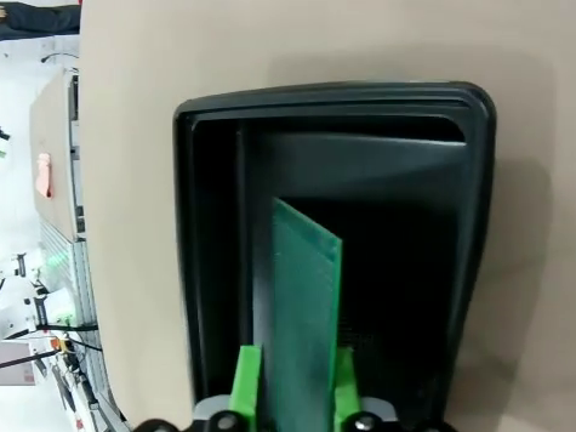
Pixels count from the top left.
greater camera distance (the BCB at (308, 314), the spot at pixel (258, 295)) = the spot at pixel (258, 295)
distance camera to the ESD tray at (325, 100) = 13.3 centimeters
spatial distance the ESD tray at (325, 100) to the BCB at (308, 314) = 7.1 centimeters
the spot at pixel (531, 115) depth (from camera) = 11.2 centimeters
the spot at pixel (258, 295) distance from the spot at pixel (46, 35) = 270.0 centimeters
